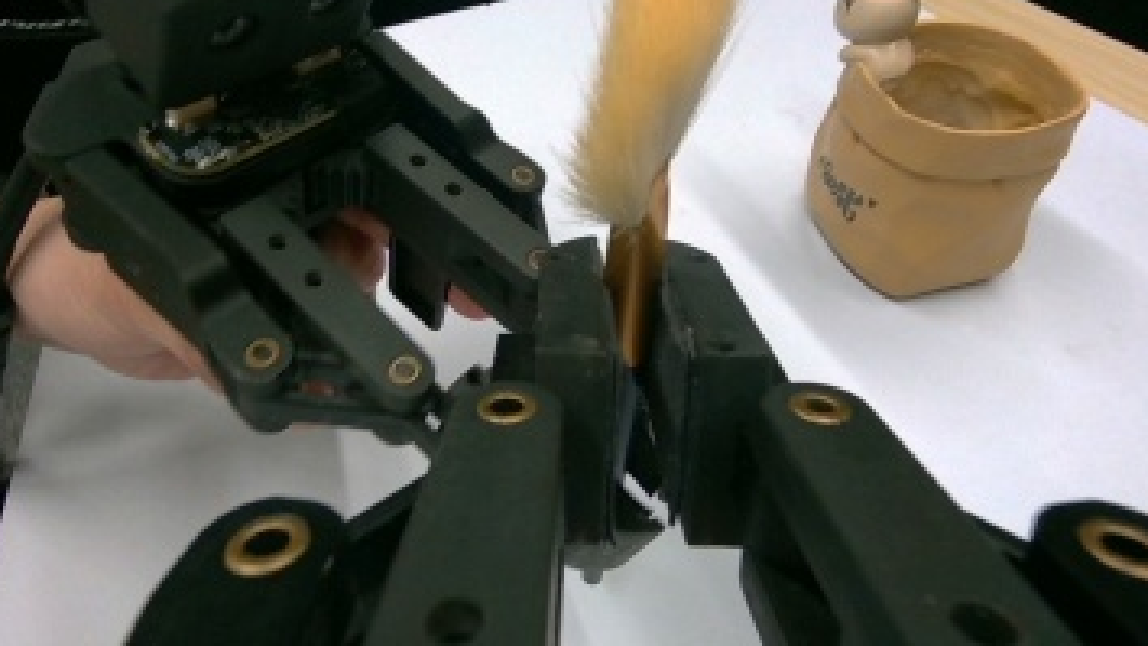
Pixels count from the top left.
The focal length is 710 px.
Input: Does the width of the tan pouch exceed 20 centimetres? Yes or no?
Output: no
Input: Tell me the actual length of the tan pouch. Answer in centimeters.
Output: Approximately 10.2 centimetres.
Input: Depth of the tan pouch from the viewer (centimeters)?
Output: I'd say 21.6 centimetres.
